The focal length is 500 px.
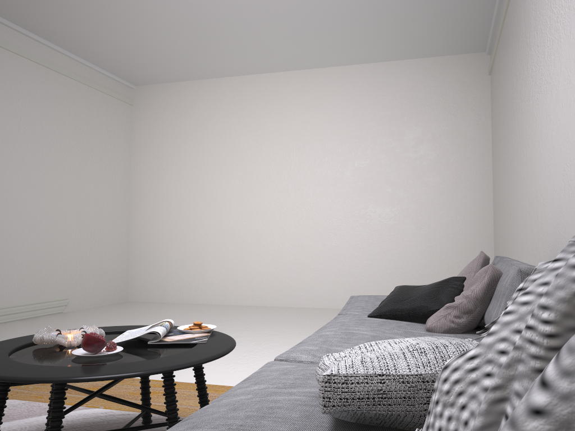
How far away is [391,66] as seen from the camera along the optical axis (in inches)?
254

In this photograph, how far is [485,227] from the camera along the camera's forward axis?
6.04 meters

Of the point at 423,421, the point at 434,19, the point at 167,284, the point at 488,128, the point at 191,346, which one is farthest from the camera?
the point at 167,284

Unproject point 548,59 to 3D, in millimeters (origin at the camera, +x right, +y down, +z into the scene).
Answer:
(1332, -868, 2752)

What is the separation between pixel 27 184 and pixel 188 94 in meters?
2.60

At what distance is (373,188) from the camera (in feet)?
21.1

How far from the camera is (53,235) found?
233 inches

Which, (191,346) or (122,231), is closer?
(191,346)

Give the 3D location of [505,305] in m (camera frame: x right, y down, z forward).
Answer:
(0.65, 0.29, 1.64)

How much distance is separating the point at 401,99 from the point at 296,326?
3.25m

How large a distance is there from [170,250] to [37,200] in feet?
6.42

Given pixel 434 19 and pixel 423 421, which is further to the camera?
pixel 434 19

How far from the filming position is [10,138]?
17.6 ft

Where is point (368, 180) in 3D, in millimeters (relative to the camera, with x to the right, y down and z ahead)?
(788, -456, 6459)

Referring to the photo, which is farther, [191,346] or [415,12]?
[415,12]

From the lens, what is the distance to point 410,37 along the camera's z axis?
225 inches

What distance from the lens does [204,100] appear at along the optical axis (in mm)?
7161

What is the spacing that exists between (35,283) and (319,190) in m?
3.58

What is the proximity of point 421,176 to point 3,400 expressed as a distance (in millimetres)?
5332

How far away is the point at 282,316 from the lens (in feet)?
18.8

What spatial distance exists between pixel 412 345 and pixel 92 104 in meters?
6.65

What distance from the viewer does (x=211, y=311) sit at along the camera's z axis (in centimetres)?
622

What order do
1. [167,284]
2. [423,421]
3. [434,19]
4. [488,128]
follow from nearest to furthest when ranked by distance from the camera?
[423,421]
[434,19]
[488,128]
[167,284]
